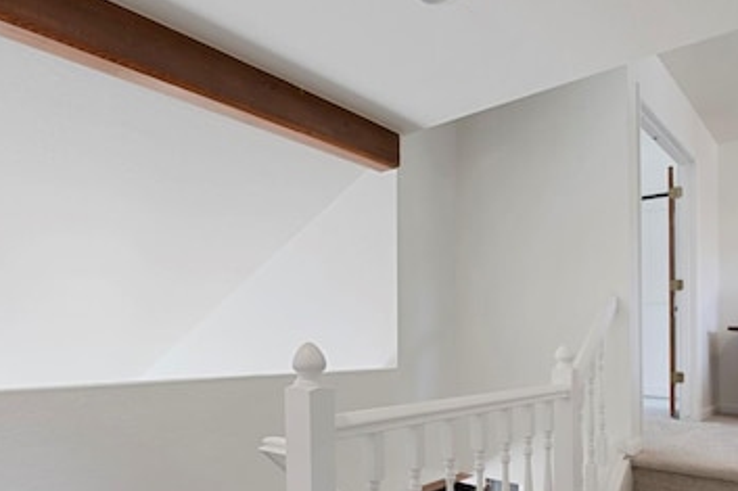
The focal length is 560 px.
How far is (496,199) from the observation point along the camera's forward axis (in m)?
3.66

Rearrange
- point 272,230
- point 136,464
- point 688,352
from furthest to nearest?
point 688,352, point 272,230, point 136,464

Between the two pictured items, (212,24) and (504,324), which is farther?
(504,324)

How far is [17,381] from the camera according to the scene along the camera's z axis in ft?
10.1

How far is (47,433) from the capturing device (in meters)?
1.65

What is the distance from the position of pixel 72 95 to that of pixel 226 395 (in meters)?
1.30

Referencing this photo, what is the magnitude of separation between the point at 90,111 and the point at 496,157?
7.91 feet

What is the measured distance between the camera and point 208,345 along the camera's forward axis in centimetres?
369

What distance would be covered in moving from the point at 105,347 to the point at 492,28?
2782mm

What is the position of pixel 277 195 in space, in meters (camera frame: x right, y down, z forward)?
(-0.52, -0.25, 3.07)

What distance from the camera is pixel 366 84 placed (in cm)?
255

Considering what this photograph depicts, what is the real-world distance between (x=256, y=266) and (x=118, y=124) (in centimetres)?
137

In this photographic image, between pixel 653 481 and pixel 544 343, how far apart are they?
1007 mm

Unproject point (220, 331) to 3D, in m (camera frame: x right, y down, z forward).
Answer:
(-1.02, 0.59, 3.64)

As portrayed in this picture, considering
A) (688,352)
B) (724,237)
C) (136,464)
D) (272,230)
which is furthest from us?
(724,237)

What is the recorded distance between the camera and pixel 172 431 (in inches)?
77.9

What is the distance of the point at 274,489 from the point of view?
90.1 inches

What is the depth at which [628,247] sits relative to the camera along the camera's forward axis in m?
3.09

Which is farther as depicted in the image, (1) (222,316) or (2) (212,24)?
(1) (222,316)

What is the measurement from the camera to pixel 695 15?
7.03 feet

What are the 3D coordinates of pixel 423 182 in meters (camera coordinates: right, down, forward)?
(0.31, -0.35, 3.49)

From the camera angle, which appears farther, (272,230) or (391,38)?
(272,230)

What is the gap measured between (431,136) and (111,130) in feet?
6.41
